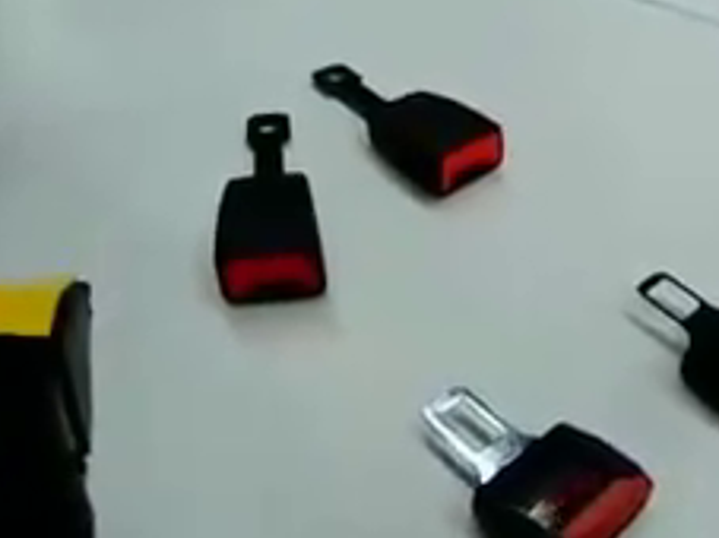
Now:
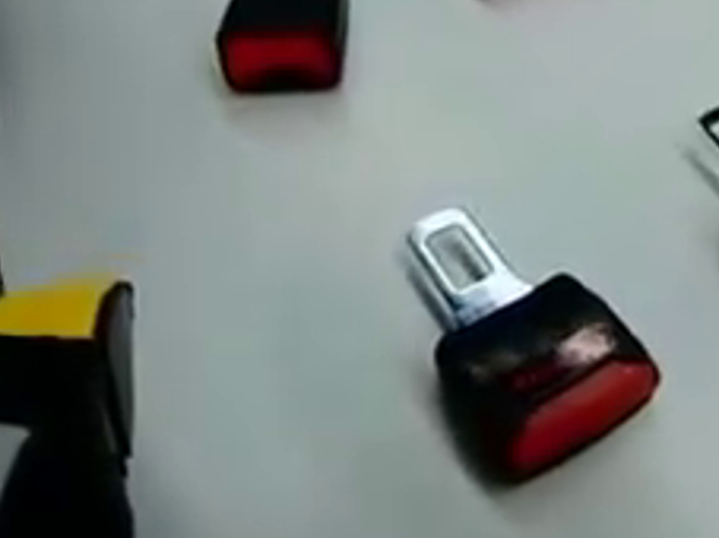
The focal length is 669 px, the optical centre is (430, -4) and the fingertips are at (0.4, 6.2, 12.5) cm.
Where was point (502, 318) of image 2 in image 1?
[519, 465]
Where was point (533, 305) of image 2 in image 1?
[542, 451]
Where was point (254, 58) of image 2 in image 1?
[250, 276]
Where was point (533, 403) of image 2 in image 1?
[563, 522]
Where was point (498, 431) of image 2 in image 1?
out of view
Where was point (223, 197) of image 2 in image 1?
[245, 400]
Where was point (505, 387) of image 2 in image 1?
[538, 514]
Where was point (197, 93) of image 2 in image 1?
[199, 310]
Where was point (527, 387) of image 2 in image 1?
[555, 511]
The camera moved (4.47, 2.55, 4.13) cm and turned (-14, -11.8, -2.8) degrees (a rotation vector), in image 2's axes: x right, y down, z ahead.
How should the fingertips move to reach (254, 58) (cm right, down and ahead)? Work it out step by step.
Match in image 1: (250, 276)
Lens distortion: too large to triangulate
Estimated depth ~ 25.8 cm
Right of the camera ~ -6.9 cm
Down from the camera ~ 2.5 cm
Offset = (right, down, depth) - fingertips = (-6.9, 2.5, 25.8) - (0.4, 6.2, 12.5) = (-7.3, -3.7, 13.3) cm
Would closing now pinch that exact spot? no
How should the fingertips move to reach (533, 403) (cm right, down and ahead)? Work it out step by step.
Match in image 1: (563, 522)
Lens distortion: too large to triangulate
Estimated depth ~ 13.7 cm
Right of the camera ~ 2.5 cm
Down from the camera ~ 9.7 cm
Offset = (right, down, depth) - fingertips = (2.5, 9.7, 13.7) - (0.4, 6.2, 12.5) = (2.1, 3.5, 1.2) cm
Would closing now pinch that exact spot? no
